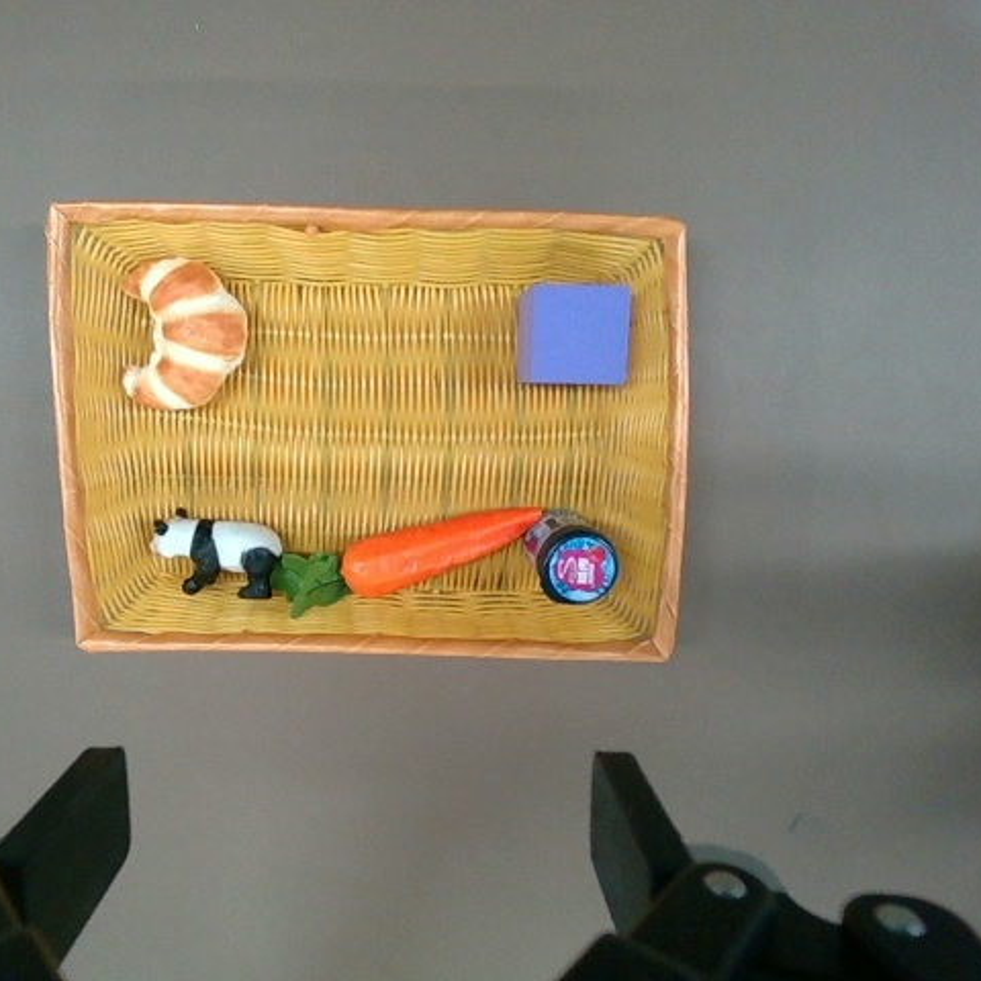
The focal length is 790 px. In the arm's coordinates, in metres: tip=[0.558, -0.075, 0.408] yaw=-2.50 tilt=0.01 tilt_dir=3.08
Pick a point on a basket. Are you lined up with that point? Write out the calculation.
Basket: pixel (372, 413)
Spot straight below the gripper: (388, 534)
Offset right in the image ≈ -0.010 m
Offset up in the image ≈ 0.084 m
Image right, in the arm's axes = (cos(yaw), sin(yaw)) = (cos(-2.50), sin(-2.50)) = (-0.801, -0.598)
Image up, in the arm's axes = (-sin(yaw), cos(yaw)) = (0.598, -0.801)
Move = offset right × image right + offset up × image up = -0.010 × (-0.801, -0.598) + 0.084 × (0.598, -0.801) = (0.058, -0.061) m
New position = tip + move = (0.558, -0.075) + (0.058, -0.061) = (0.616, -0.136) m
Length of the move = √(0.058² + (-0.061)²) = 0.084 m
Lined up (within 0.02 m)? 0.084 ≥ 0.02, so no
